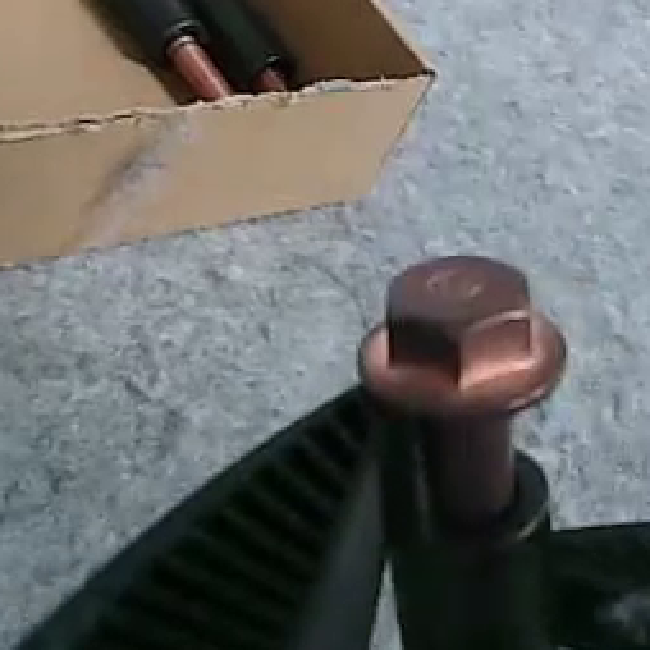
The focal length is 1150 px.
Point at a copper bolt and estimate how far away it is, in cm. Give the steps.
Pixel: (464, 354)
Edges: (412, 416), (558, 332)
Span in pixels = sqrt((558 - 412)**2 + (416 - 332)**2) = 168 px
Actual span ~ 1.6 cm
Distance from the camera = focal length * actual span / span in pixels = 1150 * 1.6 / 168 = 11.0 cm
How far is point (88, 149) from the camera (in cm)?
24.8
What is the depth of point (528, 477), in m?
0.120
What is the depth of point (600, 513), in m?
0.299
